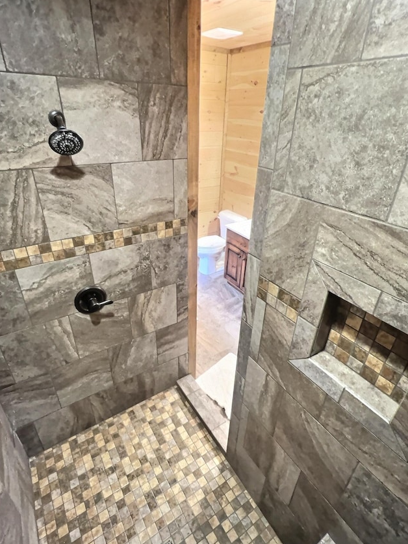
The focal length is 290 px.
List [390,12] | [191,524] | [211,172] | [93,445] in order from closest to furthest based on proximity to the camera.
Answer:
[390,12] → [191,524] → [93,445] → [211,172]

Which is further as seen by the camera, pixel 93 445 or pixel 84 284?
pixel 93 445

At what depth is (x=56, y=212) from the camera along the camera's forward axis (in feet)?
4.19

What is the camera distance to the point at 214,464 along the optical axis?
1692mm

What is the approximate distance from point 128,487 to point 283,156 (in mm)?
1779

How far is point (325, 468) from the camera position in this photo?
1.03 m

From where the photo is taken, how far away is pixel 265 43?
105 inches

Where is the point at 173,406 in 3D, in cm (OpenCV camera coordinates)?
(-21, 92, 202)

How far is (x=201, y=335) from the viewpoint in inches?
110

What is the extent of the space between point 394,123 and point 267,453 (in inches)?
52.8

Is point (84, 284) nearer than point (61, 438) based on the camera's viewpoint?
Yes

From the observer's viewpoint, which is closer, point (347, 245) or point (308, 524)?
point (347, 245)

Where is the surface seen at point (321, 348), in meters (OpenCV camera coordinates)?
(0.40, 0.26, 1.01)

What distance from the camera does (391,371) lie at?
2.72 ft

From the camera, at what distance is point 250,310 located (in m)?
1.24

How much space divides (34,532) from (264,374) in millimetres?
1288

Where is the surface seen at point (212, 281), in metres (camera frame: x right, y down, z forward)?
(0.10, 0.11, 3.68)

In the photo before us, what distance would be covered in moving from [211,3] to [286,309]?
6.38 feet

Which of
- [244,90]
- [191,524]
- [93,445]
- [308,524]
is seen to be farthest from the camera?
[244,90]

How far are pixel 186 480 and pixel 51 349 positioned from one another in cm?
102

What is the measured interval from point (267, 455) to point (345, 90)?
4.61 ft

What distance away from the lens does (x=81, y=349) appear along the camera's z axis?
1607 millimetres

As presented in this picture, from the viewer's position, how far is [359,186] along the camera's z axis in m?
0.73
